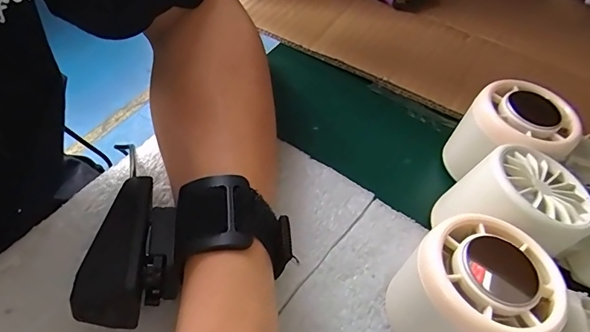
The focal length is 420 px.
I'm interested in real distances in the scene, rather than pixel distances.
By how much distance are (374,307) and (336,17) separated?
25.2 cm

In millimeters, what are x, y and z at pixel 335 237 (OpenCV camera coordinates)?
(22, 40, 238)

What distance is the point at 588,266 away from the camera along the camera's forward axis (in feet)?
0.720

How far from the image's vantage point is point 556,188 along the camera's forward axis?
0.220 metres

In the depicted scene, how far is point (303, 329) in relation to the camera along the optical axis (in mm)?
207

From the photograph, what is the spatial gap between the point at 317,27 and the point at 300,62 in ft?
0.135

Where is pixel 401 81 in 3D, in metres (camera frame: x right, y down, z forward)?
(0.080, -0.065, 0.326)

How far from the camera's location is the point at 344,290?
22.1 centimetres

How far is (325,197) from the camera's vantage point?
251 mm

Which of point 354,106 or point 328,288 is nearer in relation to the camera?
point 328,288

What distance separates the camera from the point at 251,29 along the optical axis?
0.855 ft

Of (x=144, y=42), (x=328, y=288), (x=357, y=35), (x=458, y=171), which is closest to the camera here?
(x=328, y=288)

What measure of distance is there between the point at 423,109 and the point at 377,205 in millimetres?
102

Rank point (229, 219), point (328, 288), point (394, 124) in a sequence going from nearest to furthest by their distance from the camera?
point (229, 219), point (328, 288), point (394, 124)

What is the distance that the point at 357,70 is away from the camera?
0.331 meters

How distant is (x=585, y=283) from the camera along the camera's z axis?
0.725 feet

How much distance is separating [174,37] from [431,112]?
0.190 m

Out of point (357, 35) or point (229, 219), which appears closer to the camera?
point (229, 219)

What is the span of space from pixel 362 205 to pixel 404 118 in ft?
0.313

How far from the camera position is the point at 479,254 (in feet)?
0.609

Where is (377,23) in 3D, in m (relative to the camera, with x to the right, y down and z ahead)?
(0.071, -0.124, 0.369)

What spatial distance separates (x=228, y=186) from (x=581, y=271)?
0.588ft

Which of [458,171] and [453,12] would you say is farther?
[453,12]
